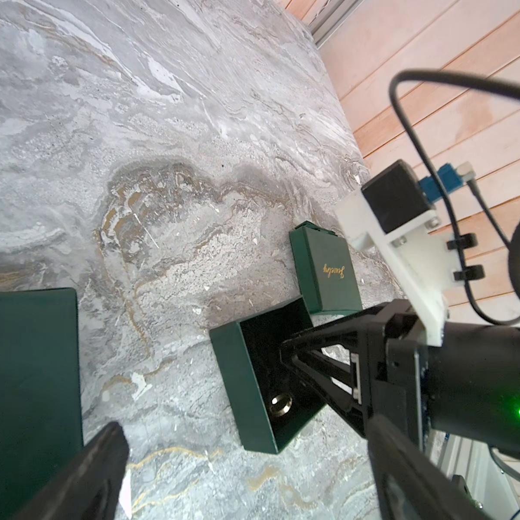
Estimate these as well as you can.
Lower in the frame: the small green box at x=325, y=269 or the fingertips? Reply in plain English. The fingertips are lower in the frame.
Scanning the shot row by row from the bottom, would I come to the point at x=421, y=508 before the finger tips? Yes.
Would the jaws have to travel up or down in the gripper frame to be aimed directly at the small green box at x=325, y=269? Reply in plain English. In the gripper's frame, pointing straight at the small green box at x=325, y=269 requires the gripper to move down.
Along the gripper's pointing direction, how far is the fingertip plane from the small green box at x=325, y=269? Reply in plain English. The approach depth from the fingertips to the small green box at x=325, y=269 is about 20.3 centimetres.
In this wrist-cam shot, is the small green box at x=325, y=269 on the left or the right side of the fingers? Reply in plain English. Relative to the gripper, the small green box at x=325, y=269 is on the right.
